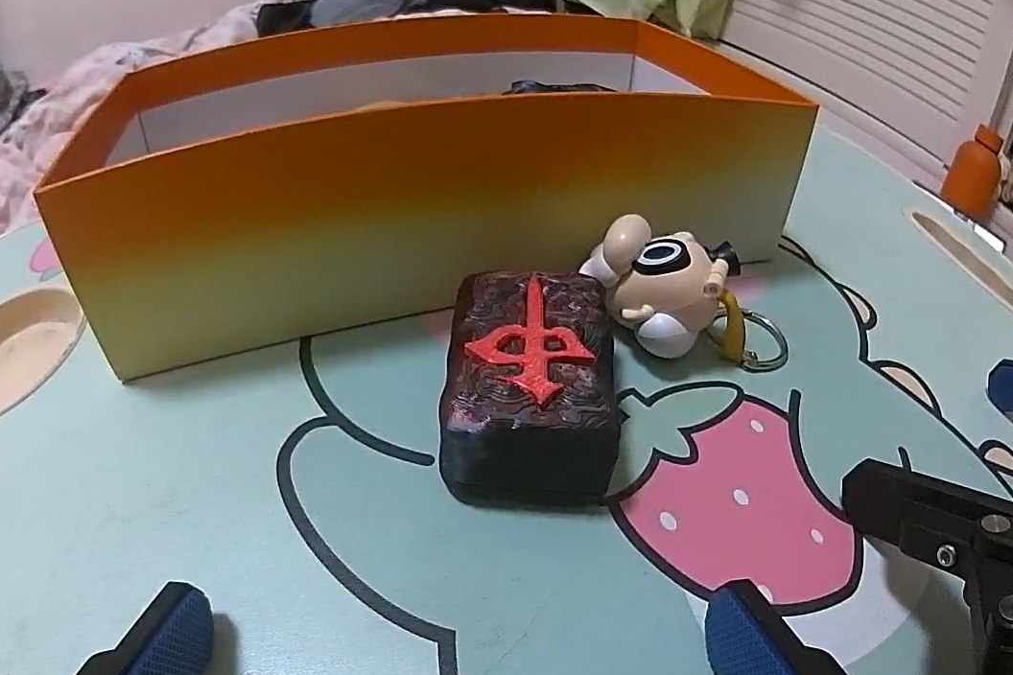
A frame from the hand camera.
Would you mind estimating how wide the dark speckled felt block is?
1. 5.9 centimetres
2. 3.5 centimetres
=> 2. 3.5 centimetres
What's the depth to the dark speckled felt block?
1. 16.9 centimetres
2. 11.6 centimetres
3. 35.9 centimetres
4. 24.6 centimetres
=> 2. 11.6 centimetres
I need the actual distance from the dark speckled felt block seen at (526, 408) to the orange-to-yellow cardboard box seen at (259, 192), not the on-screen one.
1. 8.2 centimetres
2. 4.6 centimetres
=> 1. 8.2 centimetres
